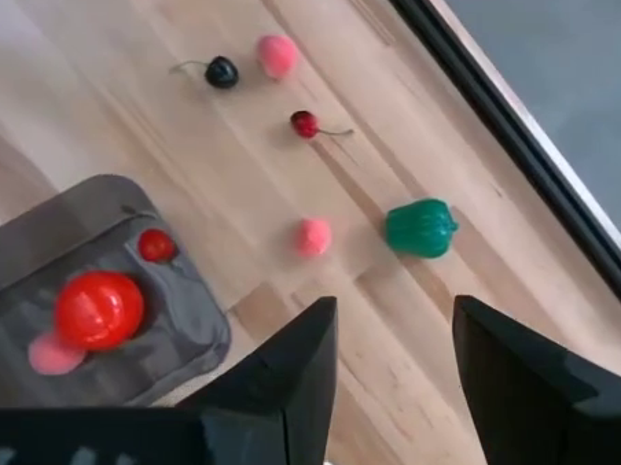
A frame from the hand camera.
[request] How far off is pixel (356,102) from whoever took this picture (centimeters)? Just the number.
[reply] 38.9
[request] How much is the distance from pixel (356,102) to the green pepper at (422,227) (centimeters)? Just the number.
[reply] 12.9
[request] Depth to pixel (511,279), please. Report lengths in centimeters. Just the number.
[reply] 37.7
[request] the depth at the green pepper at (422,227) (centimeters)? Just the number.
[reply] 33.9
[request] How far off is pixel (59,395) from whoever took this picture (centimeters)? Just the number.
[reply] 34.5
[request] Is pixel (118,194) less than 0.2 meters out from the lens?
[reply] no
